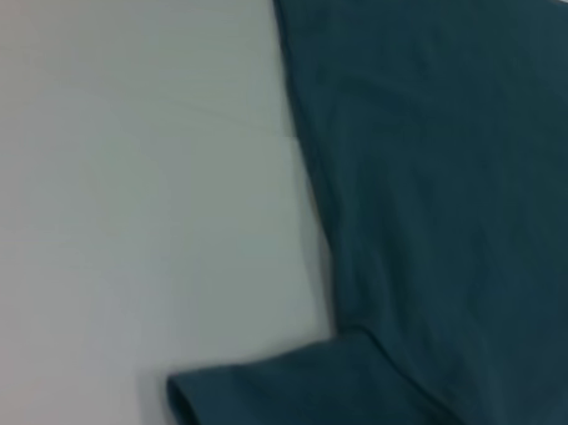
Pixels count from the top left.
What distance separates point x=247, y=20 from the camera? Reply in plain English.
=> The camera sees point x=247, y=20 at a depth of 40.3 cm.
What distance separates point x=470, y=109 from the camera? Reply in plain English.
=> The camera sees point x=470, y=109 at a depth of 45.0 cm.
What distance separates point x=393, y=4 from the camera? Reply in plain English.
=> The camera sees point x=393, y=4 at a depth of 49.8 cm.
What distance separates point x=23, y=127 from the camera? Reply in plain English.
=> The camera sees point x=23, y=127 at a depth of 26.9 cm.
What distance separates point x=478, y=389 from the camera? Reply in plain English.
=> The camera sees point x=478, y=389 at a depth of 28.3 cm.
What distance separates point x=69, y=233 from the camera? Reply in plain English.
=> The camera sees point x=69, y=233 at a depth of 24.7 cm.
Is the separation between point x=411, y=198 and the camera under 21 cm? Reply YES or NO.
=> NO
Taking depth into account, what's the distance between point x=478, y=389 and point x=247, y=20? Reply in plain English.
=> Taking depth into account, point x=478, y=389 and point x=247, y=20 are 22.4 cm apart.
